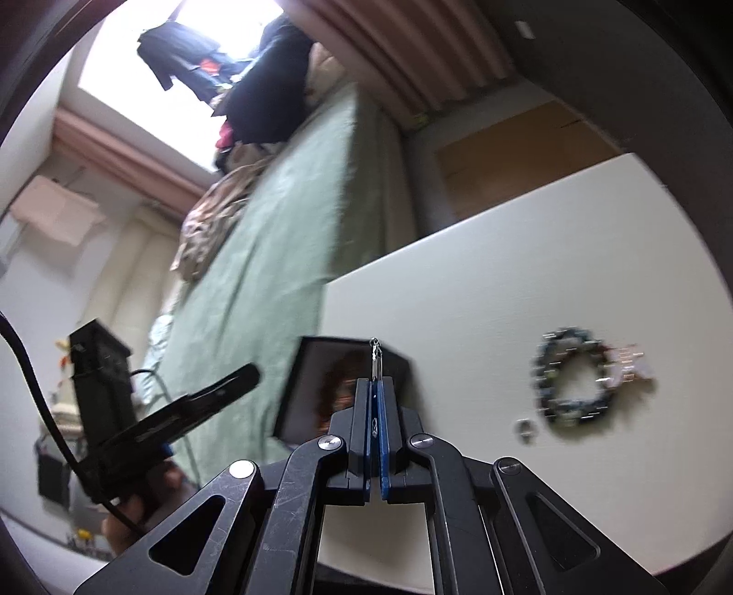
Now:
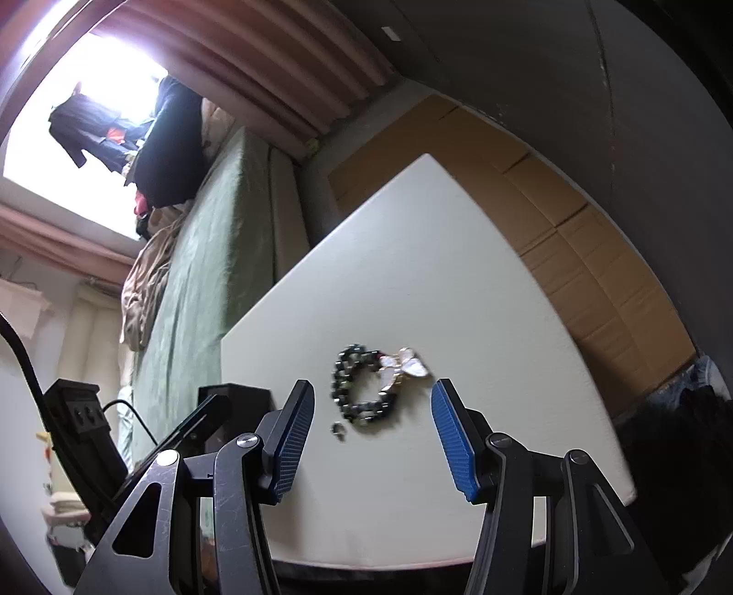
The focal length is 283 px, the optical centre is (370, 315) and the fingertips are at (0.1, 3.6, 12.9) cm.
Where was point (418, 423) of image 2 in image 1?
[633, 433]
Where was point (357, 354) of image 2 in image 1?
[577, 339]
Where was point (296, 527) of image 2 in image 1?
[406, 544]
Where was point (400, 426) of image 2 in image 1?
[611, 433]
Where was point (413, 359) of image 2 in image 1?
[639, 358]
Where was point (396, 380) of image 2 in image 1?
[626, 378]
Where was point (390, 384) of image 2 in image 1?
[617, 382]
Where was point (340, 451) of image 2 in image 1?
[522, 456]
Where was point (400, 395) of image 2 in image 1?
[617, 396]
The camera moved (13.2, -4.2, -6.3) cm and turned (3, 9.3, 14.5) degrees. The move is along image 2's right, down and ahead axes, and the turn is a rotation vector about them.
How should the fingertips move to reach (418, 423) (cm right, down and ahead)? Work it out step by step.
In image 1: (633, 433)
Lens distortion: too large to triangulate
Depth by eye ≈ 20.0 cm
Right of the camera ≈ 3.6 cm
Down from the camera ≈ 8.2 cm
From the fingertips = (right, down, depth) - fingertips = (3.6, 8.2, 20.0) - (0.1, 3.6, 12.9) = (3.5, 4.6, 7.1) cm
If I closed now, would that point be between the fingertips? no
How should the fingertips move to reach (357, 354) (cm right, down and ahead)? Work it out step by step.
In image 1: (577, 339)
Lens distortion: too large to triangulate
Depth by eye ≈ 25.0 cm
Right of the camera = (x - centre x) * depth / focal length = (357 - 370) * 25.0 / 283 = -1.1 cm
Down from the camera = (y - centre y) * depth / focal length = (354 - 315) * 25.0 / 283 = 3.4 cm
From the fingertips = (right, down, depth) - fingertips = (-1.1, 3.4, 25.0) - (0.1, 3.6, 12.9) = (-1.2, -0.2, 12.1) cm
If I closed now, would that point be between the fingertips? no
